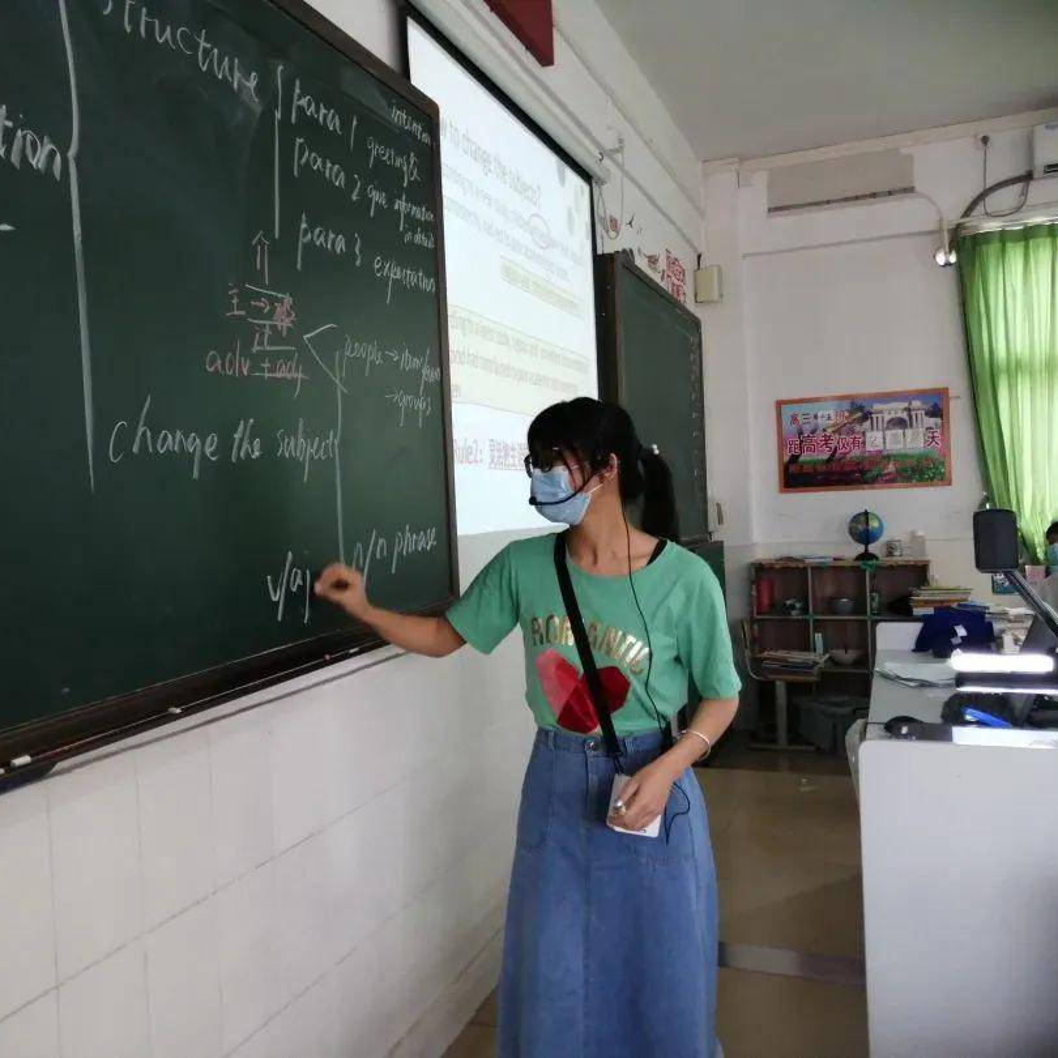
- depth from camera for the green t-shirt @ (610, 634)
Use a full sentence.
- From the viewpoint of this photo, the green t-shirt @ (610, 634) is 260 centimeters away.
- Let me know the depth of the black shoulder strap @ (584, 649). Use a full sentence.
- The black shoulder strap @ (584, 649) lies at roughly 260 centimeters from the camera.
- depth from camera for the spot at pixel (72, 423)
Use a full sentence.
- From the lens, the spot at pixel (72, 423) is about 212 centimeters away.
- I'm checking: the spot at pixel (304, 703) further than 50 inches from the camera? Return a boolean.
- true
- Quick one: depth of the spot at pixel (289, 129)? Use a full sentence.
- The spot at pixel (289, 129) has a depth from the camera of 258 centimeters.
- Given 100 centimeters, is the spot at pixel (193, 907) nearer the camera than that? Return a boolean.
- false
